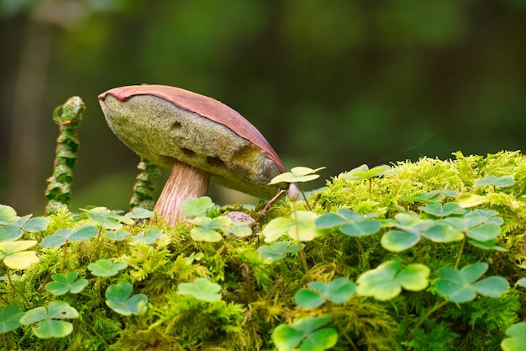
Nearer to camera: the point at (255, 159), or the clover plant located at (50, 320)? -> The clover plant located at (50, 320).
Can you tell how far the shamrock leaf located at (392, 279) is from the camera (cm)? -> Roughly 22.7 centimeters.
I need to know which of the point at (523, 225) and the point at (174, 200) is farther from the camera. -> The point at (174, 200).
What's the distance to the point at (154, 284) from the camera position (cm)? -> Roughly 26.9 centimeters.
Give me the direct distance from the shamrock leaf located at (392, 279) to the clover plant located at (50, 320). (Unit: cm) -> Roughly 11.4 centimeters.
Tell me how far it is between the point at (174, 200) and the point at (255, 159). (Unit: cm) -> Roughly 5.1 centimeters.
